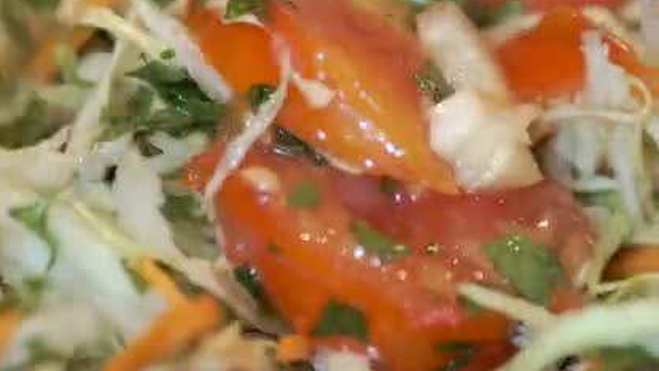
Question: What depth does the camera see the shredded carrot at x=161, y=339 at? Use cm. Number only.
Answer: 17.4

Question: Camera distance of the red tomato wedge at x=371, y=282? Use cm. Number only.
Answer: 17.9

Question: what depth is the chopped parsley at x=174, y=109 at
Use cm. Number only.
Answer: 19.9

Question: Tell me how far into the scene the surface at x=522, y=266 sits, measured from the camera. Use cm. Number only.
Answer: 18.3

